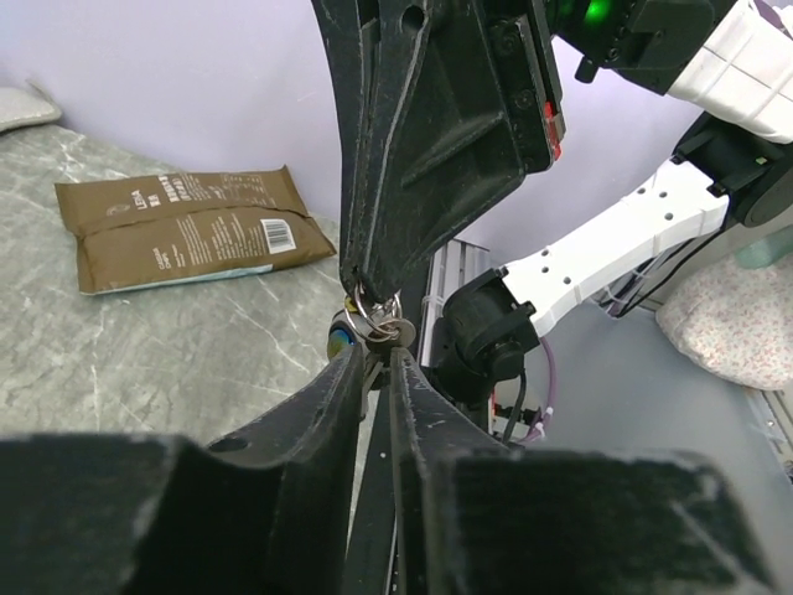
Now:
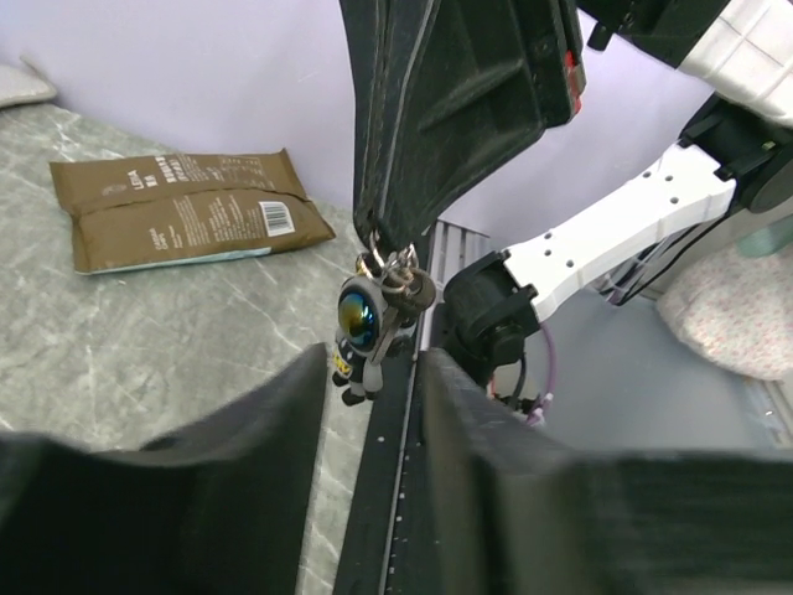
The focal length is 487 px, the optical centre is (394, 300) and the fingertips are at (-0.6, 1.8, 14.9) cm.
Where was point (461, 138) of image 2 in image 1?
[444, 188]
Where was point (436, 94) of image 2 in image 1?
[420, 149]
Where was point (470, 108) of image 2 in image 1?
[452, 159]
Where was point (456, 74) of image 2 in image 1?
[439, 127]
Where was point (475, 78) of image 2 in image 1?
[458, 129]
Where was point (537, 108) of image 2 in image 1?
[517, 155]
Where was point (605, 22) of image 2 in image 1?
[591, 56]
